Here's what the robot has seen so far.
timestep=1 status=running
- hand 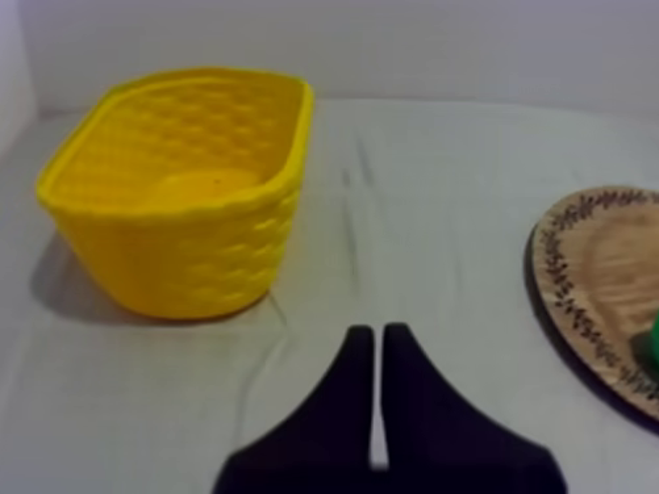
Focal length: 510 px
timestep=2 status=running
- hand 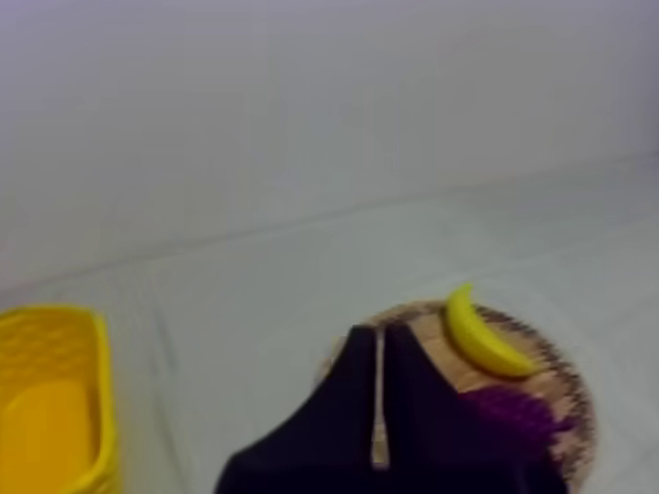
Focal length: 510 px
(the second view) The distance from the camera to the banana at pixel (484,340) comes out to 59.0 cm.
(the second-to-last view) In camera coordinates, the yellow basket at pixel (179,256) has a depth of 33.1 cm.
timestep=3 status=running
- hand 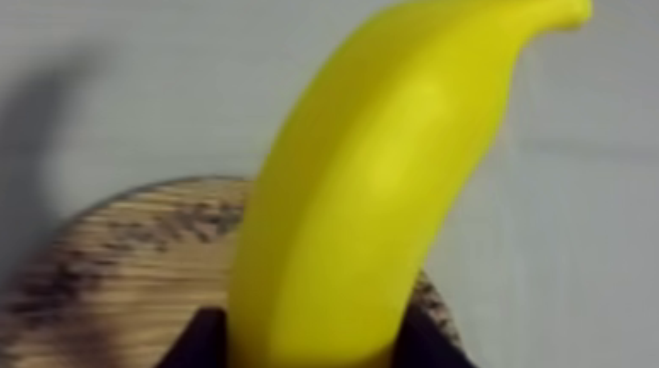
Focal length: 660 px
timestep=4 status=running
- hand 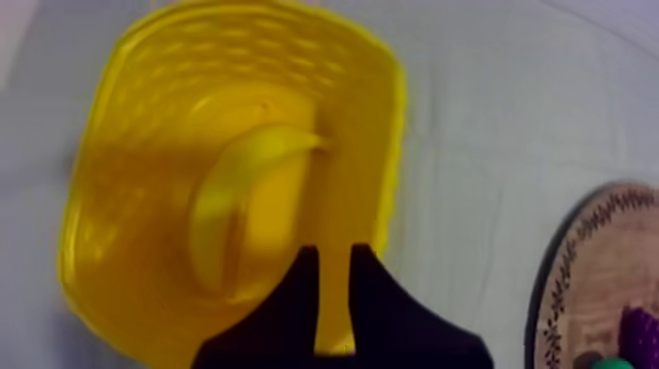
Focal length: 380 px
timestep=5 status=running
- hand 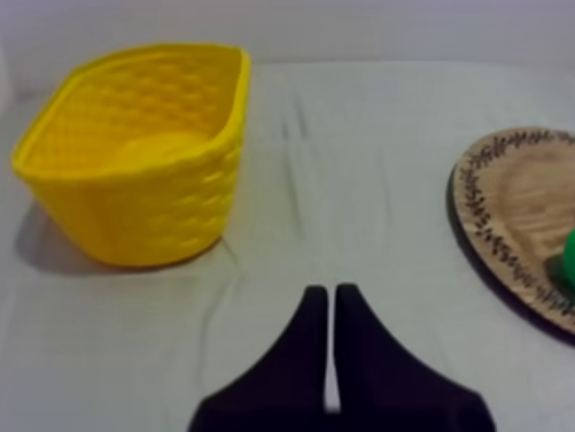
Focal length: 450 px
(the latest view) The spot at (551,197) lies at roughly 41.1 cm from the camera.
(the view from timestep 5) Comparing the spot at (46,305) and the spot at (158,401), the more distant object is the spot at (46,305).
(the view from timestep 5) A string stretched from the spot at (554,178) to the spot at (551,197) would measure 3.8 cm.
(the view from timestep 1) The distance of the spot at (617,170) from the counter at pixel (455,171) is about 22.2 cm.
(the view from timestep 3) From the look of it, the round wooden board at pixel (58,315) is 31.4 cm from the camera.
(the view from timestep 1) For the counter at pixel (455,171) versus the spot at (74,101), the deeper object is the spot at (74,101).
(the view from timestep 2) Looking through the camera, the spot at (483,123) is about 85.2 cm away.
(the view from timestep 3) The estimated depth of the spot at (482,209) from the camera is 46.0 cm.
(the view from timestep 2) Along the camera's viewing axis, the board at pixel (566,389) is 55.2 cm out.
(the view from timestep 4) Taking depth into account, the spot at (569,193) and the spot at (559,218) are 3.1 cm apart.
